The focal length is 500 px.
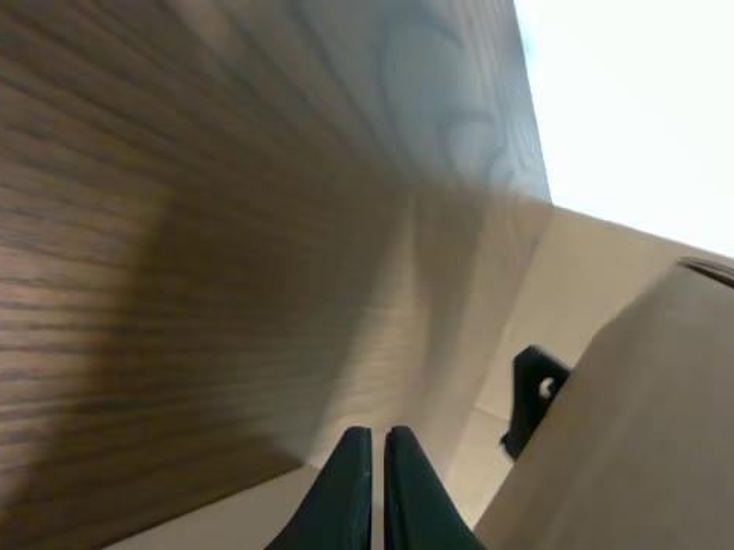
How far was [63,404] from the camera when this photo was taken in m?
0.133

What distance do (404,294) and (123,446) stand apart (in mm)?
223

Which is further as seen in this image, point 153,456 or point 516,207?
point 516,207

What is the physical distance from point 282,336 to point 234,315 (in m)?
0.040

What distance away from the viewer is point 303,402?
0.873 feet

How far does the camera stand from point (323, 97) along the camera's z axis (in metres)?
0.186

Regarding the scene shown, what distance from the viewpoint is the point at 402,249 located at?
0.317 metres

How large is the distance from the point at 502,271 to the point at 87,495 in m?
0.610

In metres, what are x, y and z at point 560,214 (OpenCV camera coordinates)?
(0.366, -0.114, 0.932)

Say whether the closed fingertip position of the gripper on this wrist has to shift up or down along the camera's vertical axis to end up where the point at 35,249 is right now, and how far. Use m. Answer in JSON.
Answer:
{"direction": "up", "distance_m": 0.040}

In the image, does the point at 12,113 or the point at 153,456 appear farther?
the point at 153,456

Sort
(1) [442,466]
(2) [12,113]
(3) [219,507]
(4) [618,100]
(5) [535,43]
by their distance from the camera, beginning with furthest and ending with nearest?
(1) [442,466], (4) [618,100], (5) [535,43], (3) [219,507], (2) [12,113]

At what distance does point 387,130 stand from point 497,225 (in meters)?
0.338

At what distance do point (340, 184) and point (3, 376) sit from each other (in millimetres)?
142

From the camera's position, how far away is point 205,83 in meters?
0.136

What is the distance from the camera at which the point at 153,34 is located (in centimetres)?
11.8

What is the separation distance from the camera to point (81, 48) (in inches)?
4.13

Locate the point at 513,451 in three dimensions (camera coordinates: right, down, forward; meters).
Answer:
(0.081, 0.098, 0.274)

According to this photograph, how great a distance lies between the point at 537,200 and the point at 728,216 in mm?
271

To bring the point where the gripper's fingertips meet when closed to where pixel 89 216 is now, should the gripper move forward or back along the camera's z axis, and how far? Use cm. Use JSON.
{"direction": "forward", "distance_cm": 2.5}

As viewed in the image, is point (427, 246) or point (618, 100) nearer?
point (427, 246)

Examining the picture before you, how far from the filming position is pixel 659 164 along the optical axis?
0.603m

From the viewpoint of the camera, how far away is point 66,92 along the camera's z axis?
0.347 ft

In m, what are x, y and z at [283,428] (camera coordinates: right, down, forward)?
(-0.043, 0.079, 0.256)

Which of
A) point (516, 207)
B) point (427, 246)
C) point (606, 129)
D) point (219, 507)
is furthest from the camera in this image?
point (516, 207)

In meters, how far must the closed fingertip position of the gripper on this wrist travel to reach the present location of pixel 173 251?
0.088

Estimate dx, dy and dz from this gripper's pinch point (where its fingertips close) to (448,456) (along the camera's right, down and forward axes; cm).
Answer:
(14.7, 29.4, 79.8)
